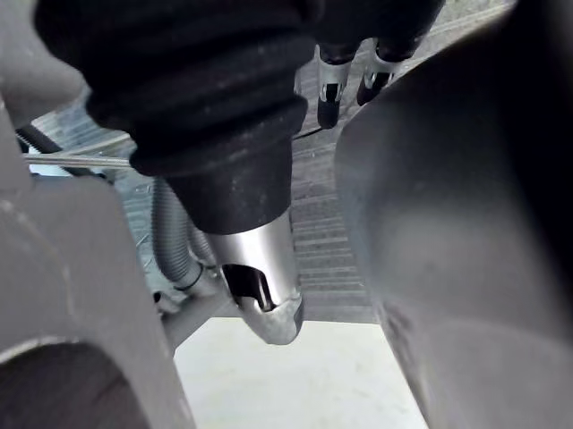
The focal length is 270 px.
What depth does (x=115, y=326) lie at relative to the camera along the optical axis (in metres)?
0.049

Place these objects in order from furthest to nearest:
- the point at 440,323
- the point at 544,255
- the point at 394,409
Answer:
the point at 394,409 > the point at 440,323 > the point at 544,255

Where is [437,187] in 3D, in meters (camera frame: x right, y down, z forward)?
(0.062, -0.015, 0.106)

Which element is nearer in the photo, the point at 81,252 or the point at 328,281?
the point at 81,252

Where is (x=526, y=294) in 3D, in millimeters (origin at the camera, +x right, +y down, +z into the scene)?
(76, 21, 82)

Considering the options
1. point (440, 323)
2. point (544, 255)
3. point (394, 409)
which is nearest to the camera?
point (544, 255)

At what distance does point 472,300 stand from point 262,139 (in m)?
0.091

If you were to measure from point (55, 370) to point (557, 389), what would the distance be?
0.478ft

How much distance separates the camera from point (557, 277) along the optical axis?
0.077m

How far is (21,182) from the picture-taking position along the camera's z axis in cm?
6.1

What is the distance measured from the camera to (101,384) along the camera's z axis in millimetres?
46

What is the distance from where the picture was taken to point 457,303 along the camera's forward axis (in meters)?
0.099

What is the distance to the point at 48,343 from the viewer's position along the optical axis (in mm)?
63

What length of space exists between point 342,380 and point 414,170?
678 millimetres

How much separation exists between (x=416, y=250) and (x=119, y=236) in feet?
0.354

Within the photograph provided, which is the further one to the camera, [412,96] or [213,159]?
[412,96]

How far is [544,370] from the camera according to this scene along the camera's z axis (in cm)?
8.5

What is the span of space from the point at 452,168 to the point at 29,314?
136 millimetres

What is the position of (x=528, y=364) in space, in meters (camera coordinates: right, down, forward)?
(0.084, 0.047, 0.089)

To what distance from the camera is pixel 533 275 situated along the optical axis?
8.1 centimetres

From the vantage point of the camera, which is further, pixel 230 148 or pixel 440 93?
pixel 440 93

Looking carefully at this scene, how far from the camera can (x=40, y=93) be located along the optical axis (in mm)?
111

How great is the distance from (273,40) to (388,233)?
0.093m
